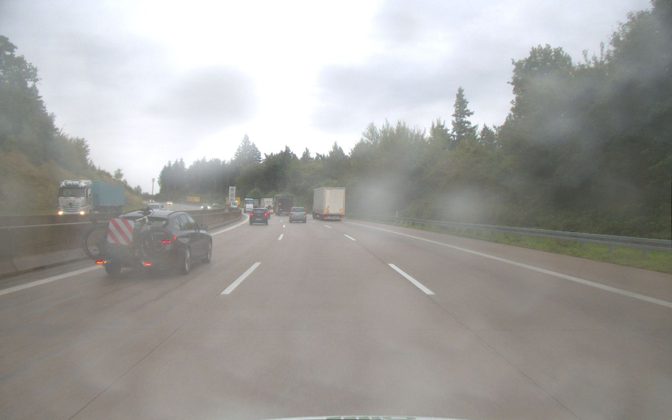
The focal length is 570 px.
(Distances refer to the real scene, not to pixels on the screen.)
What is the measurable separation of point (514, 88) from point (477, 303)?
2871 cm

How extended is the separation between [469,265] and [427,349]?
972 centimetres

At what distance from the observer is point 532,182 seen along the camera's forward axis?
124 ft

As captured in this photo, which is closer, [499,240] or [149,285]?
[149,285]

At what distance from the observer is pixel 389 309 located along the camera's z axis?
28.1 feet

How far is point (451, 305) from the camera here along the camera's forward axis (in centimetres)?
909

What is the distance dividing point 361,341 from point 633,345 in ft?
10.2

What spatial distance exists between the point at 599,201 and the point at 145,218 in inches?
1069

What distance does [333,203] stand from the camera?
222ft

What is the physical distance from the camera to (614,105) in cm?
2581

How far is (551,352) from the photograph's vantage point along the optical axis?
239 inches

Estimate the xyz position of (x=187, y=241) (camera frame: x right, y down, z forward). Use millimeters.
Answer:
(-2899, 630, 10605)

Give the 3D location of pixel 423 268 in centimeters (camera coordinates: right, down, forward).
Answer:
(209, 151, 1437)

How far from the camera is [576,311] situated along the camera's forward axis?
859cm

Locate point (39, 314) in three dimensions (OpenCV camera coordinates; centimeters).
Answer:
(-423, 144, 790)

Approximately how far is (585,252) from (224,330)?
627 inches

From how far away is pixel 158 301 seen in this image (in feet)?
33.6

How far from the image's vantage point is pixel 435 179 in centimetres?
6562

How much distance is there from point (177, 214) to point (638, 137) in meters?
21.0

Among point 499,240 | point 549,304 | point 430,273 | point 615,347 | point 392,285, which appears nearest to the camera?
point 615,347

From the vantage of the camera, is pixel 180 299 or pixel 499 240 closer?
pixel 180 299

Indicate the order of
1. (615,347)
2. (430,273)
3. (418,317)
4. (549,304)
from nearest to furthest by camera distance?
(615,347)
(418,317)
(549,304)
(430,273)
